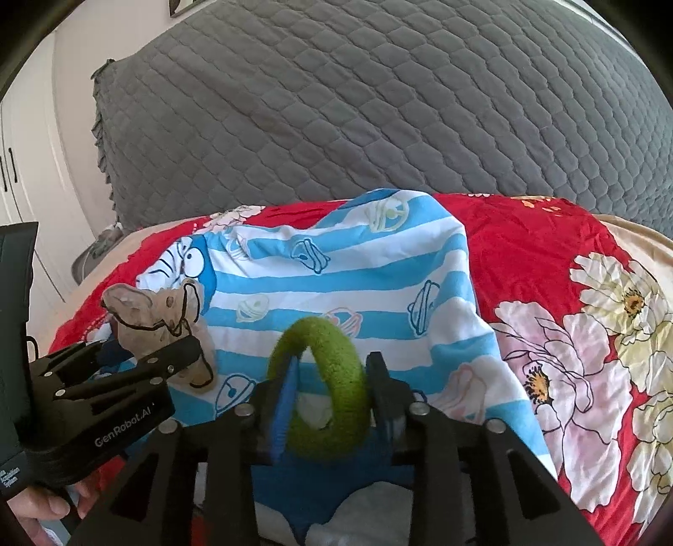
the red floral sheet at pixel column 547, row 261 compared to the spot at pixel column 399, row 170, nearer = The red floral sheet at pixel column 547, row 261.
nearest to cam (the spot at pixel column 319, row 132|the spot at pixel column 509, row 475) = The spot at pixel column 509, row 475.
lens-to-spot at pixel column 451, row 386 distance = 4 in.
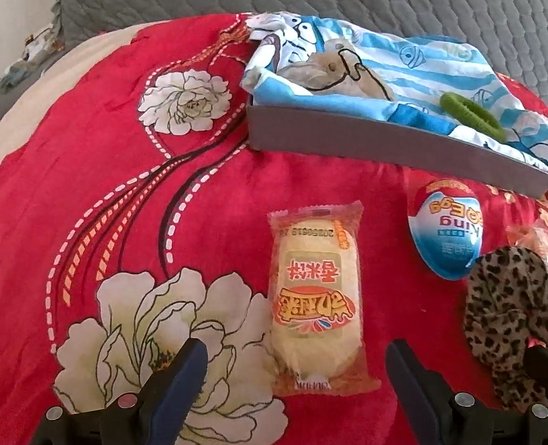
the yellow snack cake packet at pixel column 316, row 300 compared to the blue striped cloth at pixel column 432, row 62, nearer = The yellow snack cake packet.
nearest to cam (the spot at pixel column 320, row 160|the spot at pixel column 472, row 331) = The spot at pixel column 472, row 331.
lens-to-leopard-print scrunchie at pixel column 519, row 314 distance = 4 in.
